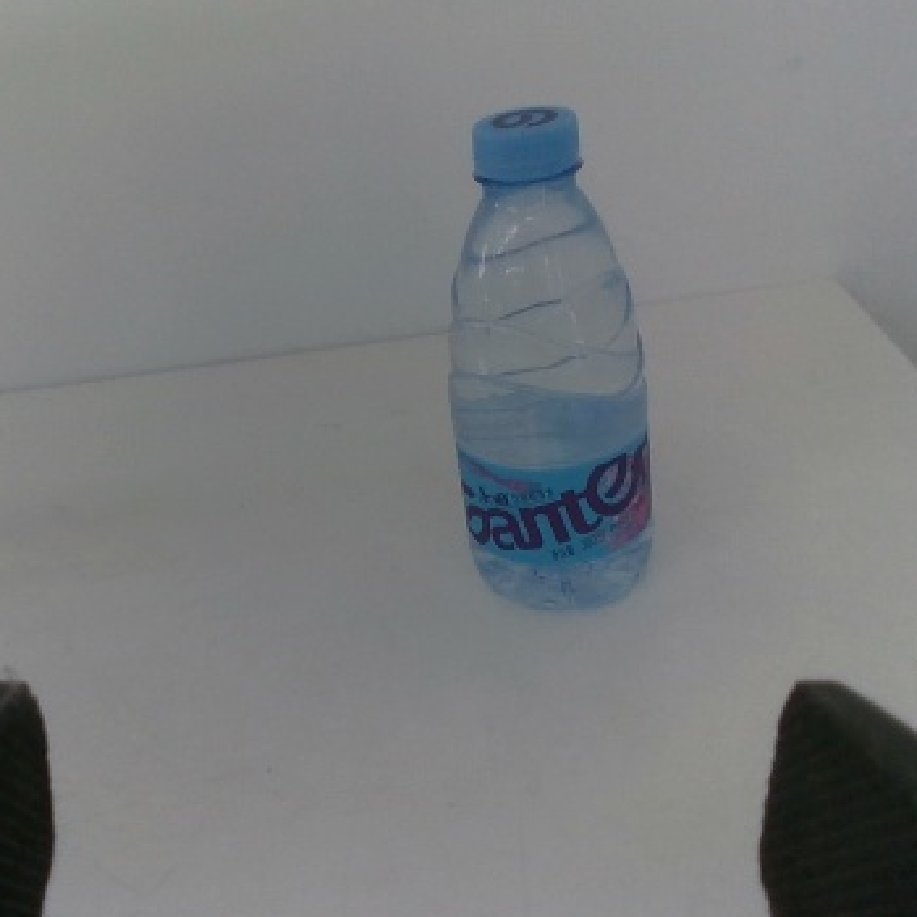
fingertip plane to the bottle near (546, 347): 10 inches.
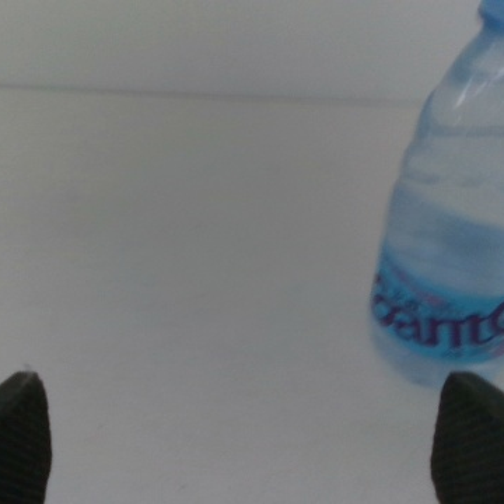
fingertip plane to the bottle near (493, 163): 5 inches.
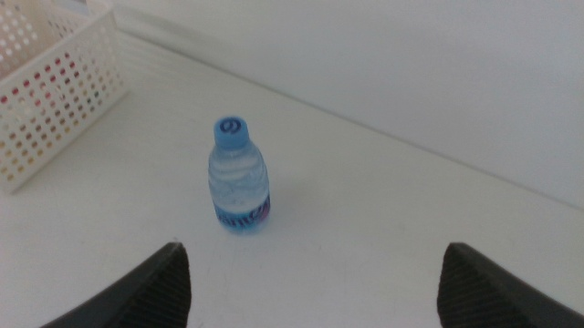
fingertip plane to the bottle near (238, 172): 11 inches.
